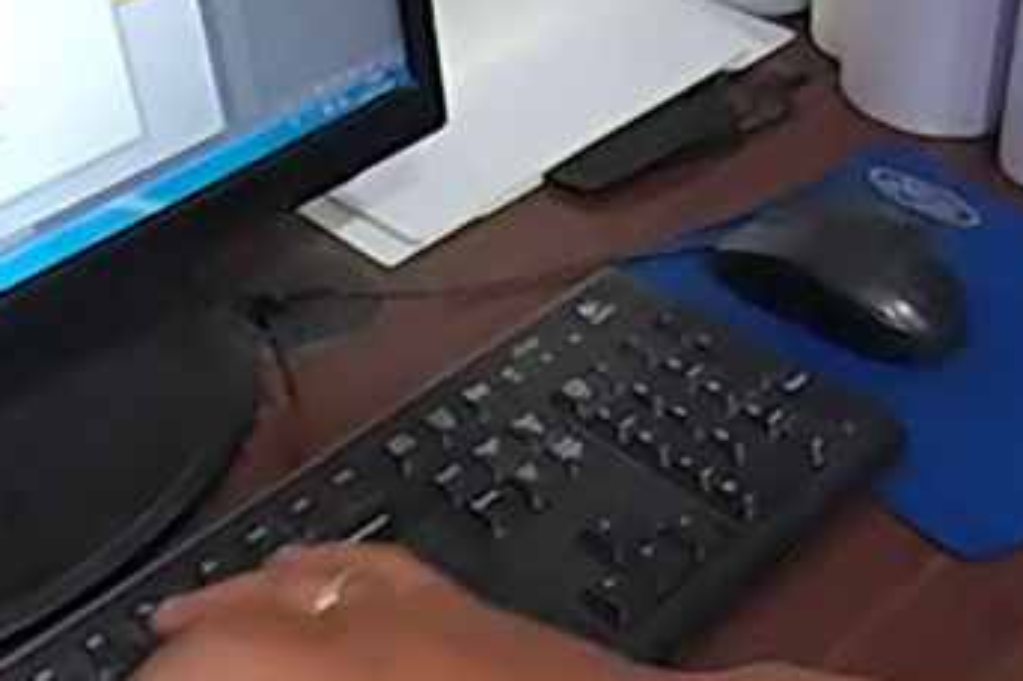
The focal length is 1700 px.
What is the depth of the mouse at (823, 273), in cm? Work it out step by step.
Edge pixels: (727, 230), (962, 341)
Actual size ≈ 10.5 cm
Size in the image = √((962 - 727)² + (341 - 230)²) = 260 px
Distance from the camera = focal length · actual size / size in the image = 1700 · 10.5 / 260 = 68.7 cm
